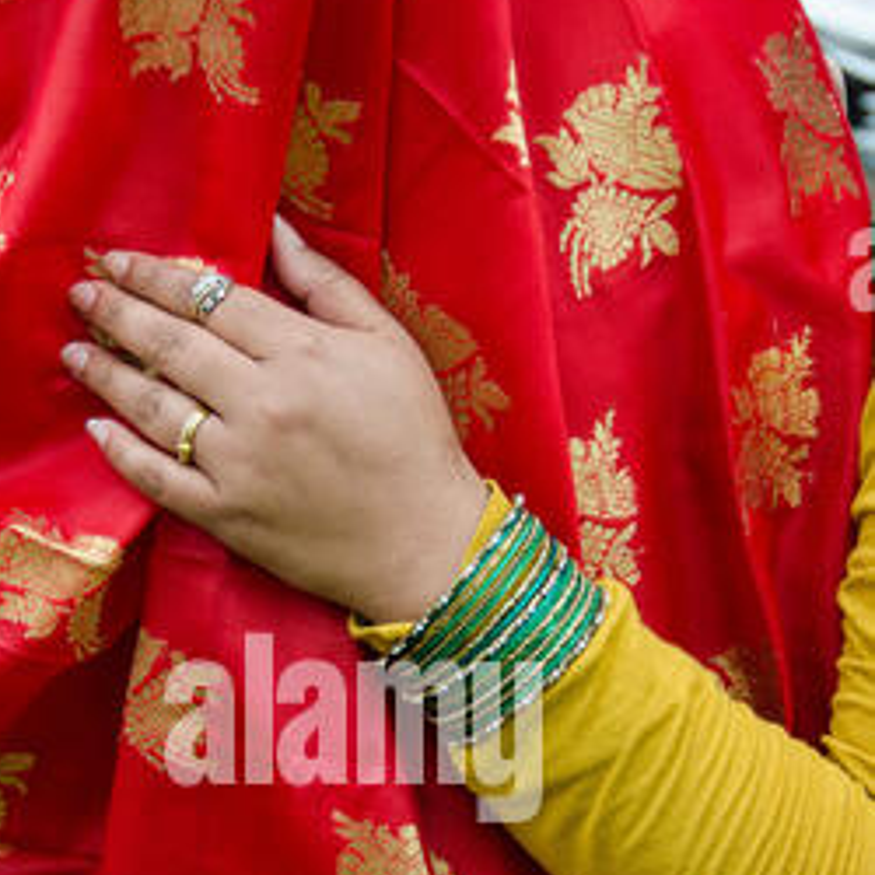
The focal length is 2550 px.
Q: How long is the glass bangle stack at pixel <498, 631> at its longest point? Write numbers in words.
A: seven centimetres
